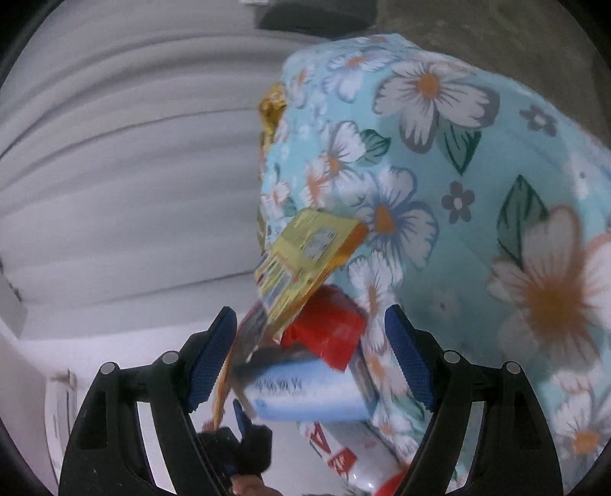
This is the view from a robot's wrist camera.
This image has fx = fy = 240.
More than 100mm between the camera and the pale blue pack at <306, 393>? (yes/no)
Yes

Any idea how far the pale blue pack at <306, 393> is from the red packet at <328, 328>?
Roughly 69mm

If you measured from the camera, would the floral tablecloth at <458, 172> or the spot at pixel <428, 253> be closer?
The floral tablecloth at <458, 172>

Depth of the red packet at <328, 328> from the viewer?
Roughly 183mm

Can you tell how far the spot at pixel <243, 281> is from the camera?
Roughly 1438mm

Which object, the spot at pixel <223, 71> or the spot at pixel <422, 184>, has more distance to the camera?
The spot at pixel <223, 71>

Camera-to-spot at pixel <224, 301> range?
Roughly 1312mm

